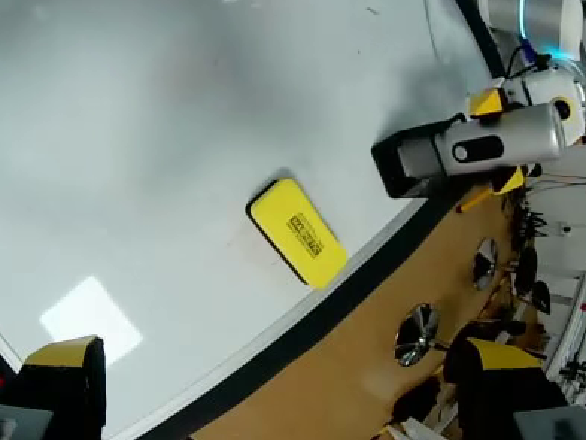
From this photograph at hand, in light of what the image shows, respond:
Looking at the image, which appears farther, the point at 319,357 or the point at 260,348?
the point at 319,357

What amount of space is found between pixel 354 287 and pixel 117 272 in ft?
0.849

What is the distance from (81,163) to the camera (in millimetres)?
223

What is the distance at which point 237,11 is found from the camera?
0.907 ft

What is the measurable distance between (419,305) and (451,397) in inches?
41.11

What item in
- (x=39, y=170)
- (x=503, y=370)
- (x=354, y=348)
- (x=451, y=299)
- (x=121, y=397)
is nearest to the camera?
(x=503, y=370)

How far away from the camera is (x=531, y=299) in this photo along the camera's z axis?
1.474 m

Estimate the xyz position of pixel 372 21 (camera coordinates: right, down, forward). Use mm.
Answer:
(111, -270, 359)

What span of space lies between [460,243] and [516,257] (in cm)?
106.6

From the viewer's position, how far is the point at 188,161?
0.268 meters

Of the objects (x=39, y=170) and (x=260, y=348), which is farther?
(x=260, y=348)

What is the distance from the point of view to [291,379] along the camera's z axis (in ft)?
4.069

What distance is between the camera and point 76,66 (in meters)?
0.211

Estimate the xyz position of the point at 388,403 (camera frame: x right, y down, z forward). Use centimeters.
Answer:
(56.1, 107.0, 155.0)

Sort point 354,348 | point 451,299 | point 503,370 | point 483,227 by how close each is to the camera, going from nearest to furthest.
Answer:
point 503,370, point 354,348, point 451,299, point 483,227

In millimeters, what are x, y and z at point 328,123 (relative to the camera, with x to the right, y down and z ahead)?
(40, -106, 333)

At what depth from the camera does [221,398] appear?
29.3cm

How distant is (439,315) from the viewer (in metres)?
1.663

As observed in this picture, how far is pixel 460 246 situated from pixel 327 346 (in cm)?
105.7

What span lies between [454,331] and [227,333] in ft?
6.534

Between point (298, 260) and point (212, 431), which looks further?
point (212, 431)

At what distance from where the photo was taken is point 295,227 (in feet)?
0.956

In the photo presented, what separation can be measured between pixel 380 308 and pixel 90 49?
1504 millimetres
